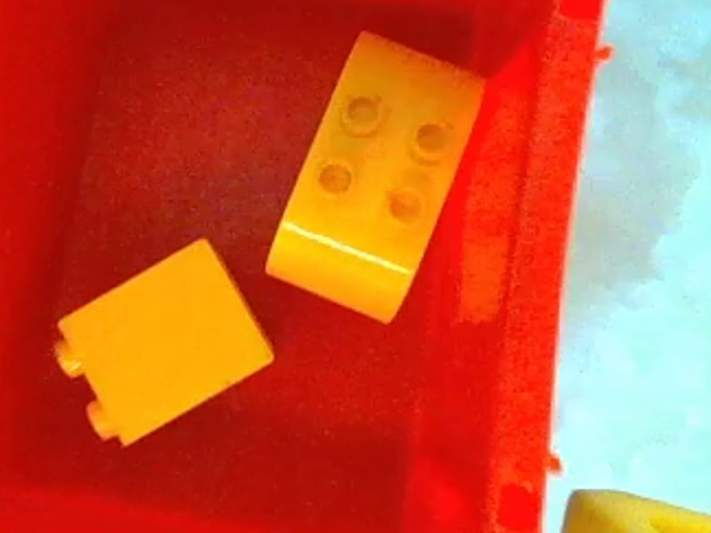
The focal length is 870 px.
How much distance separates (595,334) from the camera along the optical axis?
9.14 inches

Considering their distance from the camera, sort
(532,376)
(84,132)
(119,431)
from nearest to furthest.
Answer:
(532,376) → (119,431) → (84,132)

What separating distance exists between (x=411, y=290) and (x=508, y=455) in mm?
80

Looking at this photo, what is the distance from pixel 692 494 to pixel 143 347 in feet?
0.469

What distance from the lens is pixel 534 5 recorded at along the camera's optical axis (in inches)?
6.67

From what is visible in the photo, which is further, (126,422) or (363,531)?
(363,531)

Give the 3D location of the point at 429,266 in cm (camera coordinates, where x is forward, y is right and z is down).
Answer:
(22.4, 1.8, 0.0)

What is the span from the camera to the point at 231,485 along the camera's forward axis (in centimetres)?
22.0

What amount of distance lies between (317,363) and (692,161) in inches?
4.43

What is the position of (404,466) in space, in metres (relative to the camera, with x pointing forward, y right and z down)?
(0.223, 0.012, 0.050)

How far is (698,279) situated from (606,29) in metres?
0.070

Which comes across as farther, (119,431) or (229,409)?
(229,409)

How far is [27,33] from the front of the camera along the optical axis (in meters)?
0.168

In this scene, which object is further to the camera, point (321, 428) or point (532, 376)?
point (321, 428)

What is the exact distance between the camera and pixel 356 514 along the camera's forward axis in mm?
222

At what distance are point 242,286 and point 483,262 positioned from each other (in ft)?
0.246

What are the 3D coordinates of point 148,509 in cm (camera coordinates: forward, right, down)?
(21.6, -5.2, 6.1)

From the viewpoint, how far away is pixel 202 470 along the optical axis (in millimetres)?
220

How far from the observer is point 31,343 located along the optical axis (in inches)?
8.10

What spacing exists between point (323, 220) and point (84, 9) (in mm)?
79

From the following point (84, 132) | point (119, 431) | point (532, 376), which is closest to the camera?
point (532, 376)

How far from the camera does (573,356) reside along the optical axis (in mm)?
232

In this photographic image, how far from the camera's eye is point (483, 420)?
0.526 feet
